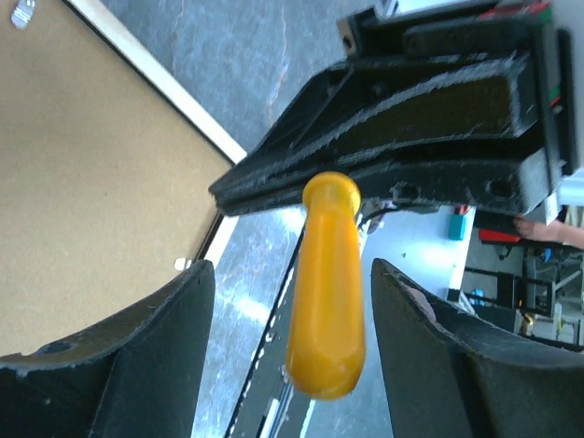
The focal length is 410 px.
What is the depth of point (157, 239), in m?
0.301
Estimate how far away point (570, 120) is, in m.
0.126
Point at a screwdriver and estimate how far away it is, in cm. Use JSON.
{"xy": [324, 362], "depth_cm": 7.7}
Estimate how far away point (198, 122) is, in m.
0.316
